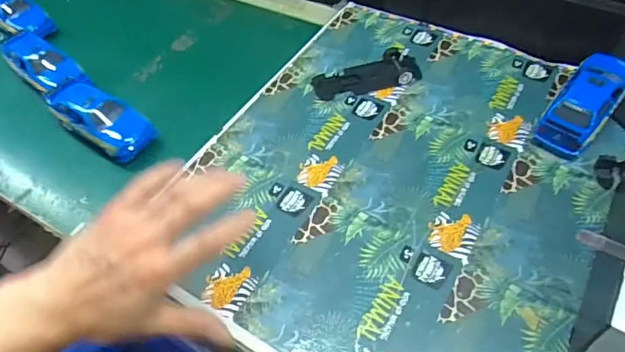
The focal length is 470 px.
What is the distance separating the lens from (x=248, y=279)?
16.08 inches

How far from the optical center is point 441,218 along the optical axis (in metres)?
0.434

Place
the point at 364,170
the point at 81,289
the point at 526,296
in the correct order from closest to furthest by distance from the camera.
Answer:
1. the point at 81,289
2. the point at 526,296
3. the point at 364,170

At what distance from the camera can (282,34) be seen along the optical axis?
0.636 m

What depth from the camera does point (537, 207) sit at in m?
0.434

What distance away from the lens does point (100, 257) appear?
1.111ft

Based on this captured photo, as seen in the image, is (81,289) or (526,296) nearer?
(81,289)

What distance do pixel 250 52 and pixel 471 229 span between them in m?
0.365

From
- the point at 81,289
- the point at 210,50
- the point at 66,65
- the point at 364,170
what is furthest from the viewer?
the point at 210,50

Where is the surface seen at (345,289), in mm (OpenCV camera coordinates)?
(28, 95, 397)

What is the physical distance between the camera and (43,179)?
1.747 ft

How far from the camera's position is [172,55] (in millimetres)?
615

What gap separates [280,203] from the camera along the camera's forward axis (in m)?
0.457

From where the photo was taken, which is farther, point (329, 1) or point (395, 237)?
point (329, 1)

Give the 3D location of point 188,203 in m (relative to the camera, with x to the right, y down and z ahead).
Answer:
(-0.092, 0.020, 0.355)

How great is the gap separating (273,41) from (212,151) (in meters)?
0.206

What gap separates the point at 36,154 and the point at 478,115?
0.499 m

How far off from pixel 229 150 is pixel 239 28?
9.05 inches

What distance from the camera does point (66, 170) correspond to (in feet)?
1.784

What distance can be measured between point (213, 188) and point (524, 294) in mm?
263

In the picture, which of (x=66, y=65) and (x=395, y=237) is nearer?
(x=395, y=237)

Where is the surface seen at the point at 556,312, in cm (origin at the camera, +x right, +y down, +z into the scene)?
(19.1, 10.7, 37.1)

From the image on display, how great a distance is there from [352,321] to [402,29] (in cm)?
39.5
